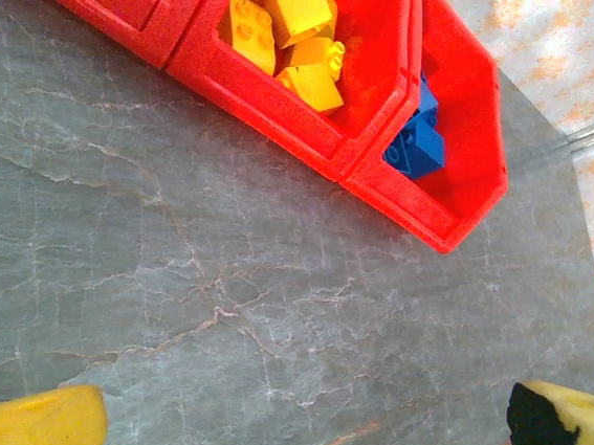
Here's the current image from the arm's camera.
- How much should the claw move across and up or down to aim at the yellow brick near [246, 23]?
a: left 4cm and up 9cm
b: left 4cm and down 9cm
c: right 4cm and up 9cm
d: right 4cm and down 9cm
- a
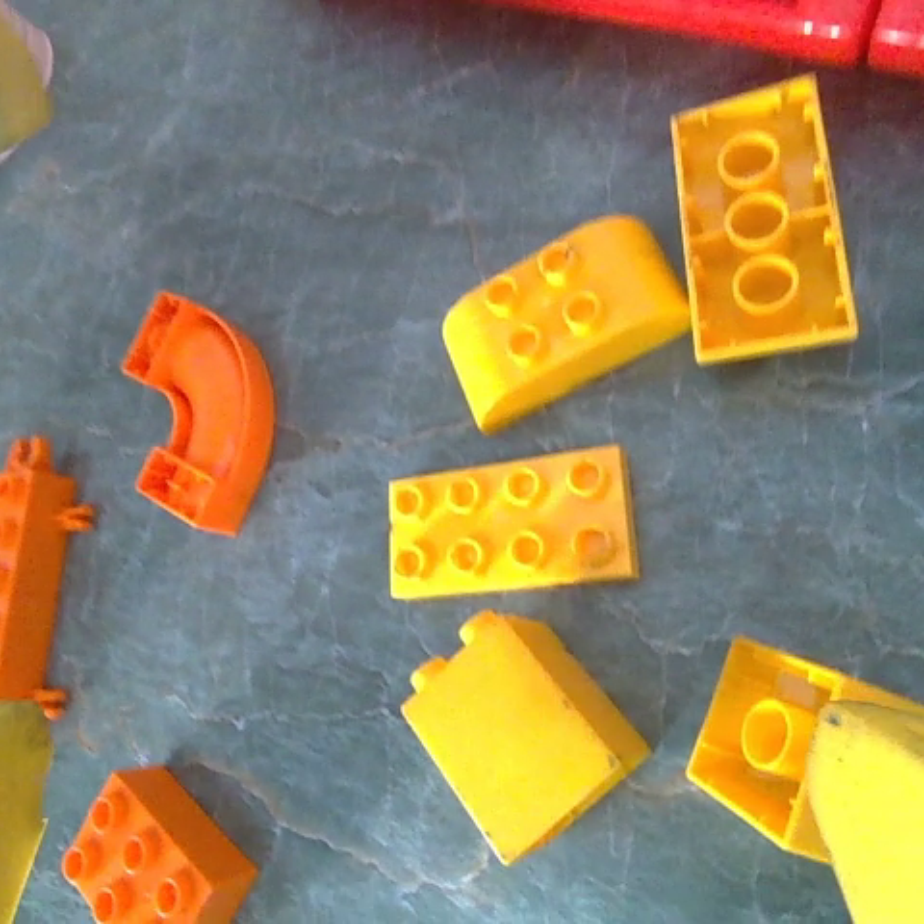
- How much should the claw move across and up or down to aim at the orange block near [147, 857]?
a: left 7cm and down 11cm
b: left 7cm and up 11cm
c: right 7cm and up 11cm
d: right 7cm and down 11cm
- a
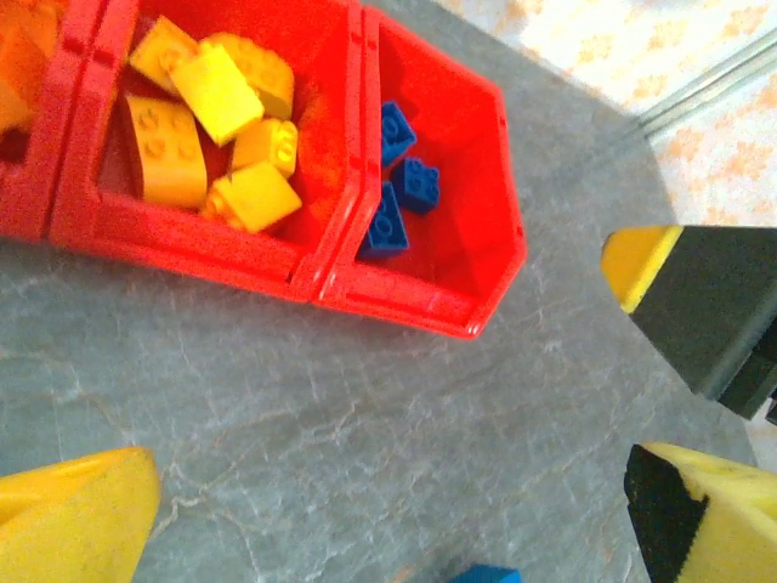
- How much should the claw move across and up or down to aim at the yellow brick near [165, 47]?
a: left 12cm and up 8cm
b: right 12cm and up 8cm
c: left 12cm and down 8cm
d: right 12cm and down 8cm
- a
